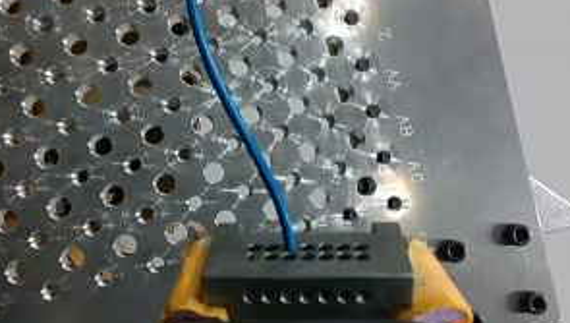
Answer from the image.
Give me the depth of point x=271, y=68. It's roughly 24.0 centimetres from the lens.
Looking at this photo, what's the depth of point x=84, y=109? The depth is 22.9 centimetres.
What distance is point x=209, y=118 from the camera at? I'd estimate 23.8 centimetres.
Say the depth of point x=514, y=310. That's 24.9 centimetres.
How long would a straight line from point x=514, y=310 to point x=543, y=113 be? Around 9.2 centimetres, point to point.
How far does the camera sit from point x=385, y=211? It's 24.4 centimetres away.
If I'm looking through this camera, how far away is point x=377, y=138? That's 24.5 centimetres.
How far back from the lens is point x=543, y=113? The camera is 27.0 centimetres from point x=543, y=113.
